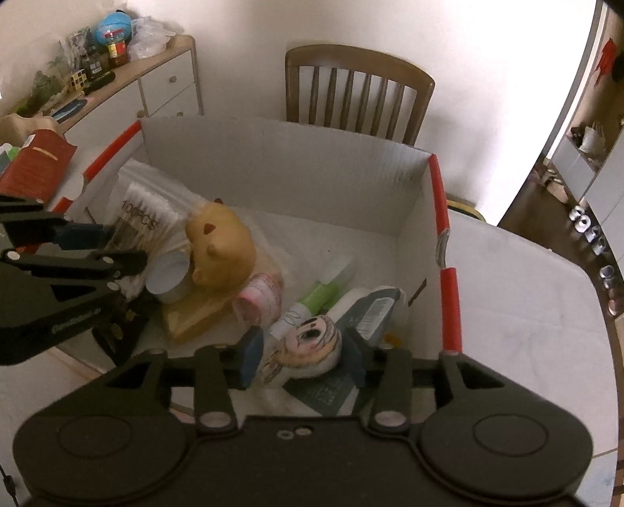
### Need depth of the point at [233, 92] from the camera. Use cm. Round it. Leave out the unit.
93

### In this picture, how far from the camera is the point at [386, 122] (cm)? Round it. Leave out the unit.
88

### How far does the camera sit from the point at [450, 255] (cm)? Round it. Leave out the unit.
29

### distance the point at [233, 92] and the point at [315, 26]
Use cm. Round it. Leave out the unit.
38

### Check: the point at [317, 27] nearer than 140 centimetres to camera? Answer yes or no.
Yes

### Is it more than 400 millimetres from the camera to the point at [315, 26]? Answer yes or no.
Yes

